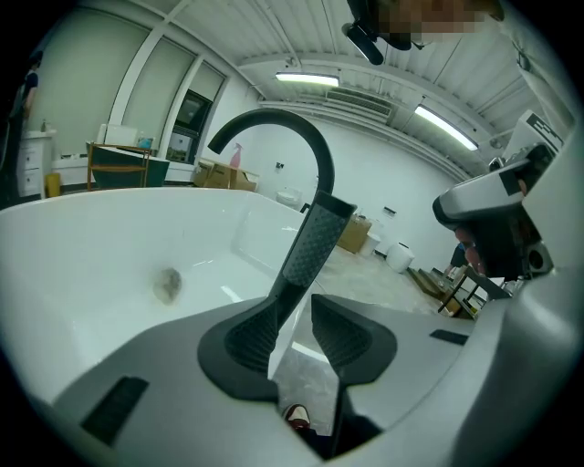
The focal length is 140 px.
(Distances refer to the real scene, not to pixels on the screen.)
spatial distance the spot at (193, 197) to the spot at (222, 135)	61.4 centimeters
depth to the spot at (264, 164)	343.9 centimeters
the spot at (181, 229) to the spot at (379, 298) dist	181.8 centimeters
d(the spot at (328, 292), the spot at (289, 155))	321.5 centimeters
the spot at (328, 292) vs the spot at (193, 197) depth delta	52.0 centimeters
depth at the spot at (289, 155)	318.2 centimeters
more distant: the spot at (181, 229) or the spot at (222, 135)	The spot at (181, 229)
